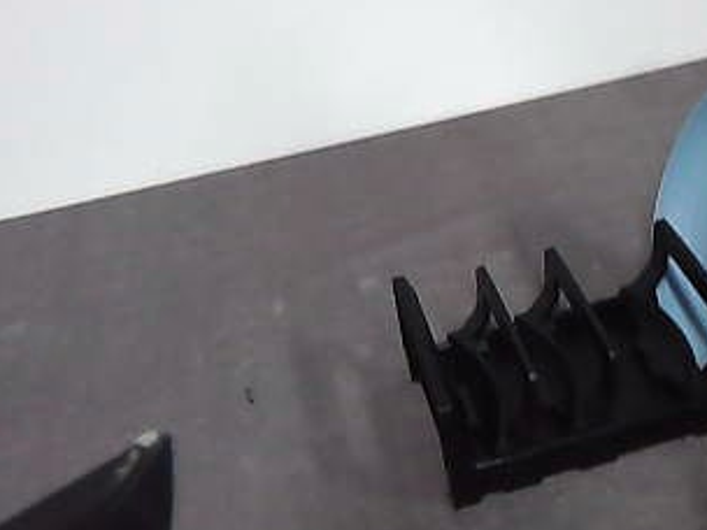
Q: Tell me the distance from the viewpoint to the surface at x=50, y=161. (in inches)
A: 34.9 inches
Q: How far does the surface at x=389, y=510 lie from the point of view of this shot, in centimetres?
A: 59.8 centimetres
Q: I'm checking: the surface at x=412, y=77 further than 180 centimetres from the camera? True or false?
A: False
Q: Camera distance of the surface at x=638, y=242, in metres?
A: 0.741 metres
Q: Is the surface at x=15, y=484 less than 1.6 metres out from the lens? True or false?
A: True
